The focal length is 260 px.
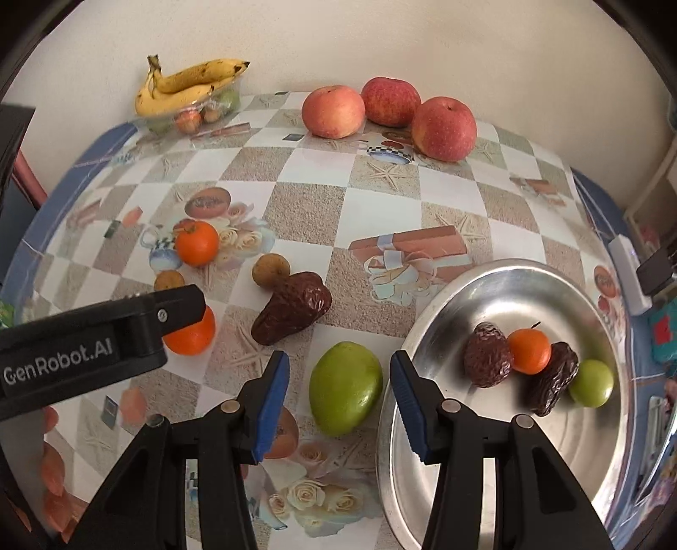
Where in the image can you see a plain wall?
(338, 42)

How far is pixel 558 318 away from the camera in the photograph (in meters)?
0.161

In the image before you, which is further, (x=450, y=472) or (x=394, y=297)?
(x=394, y=297)

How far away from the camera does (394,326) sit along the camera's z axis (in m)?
0.170

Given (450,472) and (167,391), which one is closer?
(450,472)

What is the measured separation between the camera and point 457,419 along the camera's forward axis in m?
0.068

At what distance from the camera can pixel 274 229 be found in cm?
20.4

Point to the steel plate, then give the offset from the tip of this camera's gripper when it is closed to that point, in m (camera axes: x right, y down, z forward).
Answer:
(499,279), offset (0.113, -0.045, 0.027)

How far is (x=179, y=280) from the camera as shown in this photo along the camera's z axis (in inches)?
6.61

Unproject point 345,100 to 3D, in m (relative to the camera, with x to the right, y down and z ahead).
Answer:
(0.009, -0.202, 0.221)

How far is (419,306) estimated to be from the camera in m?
0.176

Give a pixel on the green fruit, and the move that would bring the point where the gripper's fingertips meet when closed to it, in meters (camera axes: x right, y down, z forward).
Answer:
(345,389), offset (0.003, 0.012, -0.007)

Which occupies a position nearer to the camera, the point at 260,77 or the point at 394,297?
the point at 394,297

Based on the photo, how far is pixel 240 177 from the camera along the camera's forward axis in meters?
0.230

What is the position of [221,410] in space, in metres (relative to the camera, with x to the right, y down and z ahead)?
(-0.038, 0.039, 0.073)

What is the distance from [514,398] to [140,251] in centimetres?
34.5

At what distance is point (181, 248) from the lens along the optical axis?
0.168 m

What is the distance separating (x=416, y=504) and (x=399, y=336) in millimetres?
112

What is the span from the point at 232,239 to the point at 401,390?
17.5 centimetres

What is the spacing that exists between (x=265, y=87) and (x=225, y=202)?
0.963ft
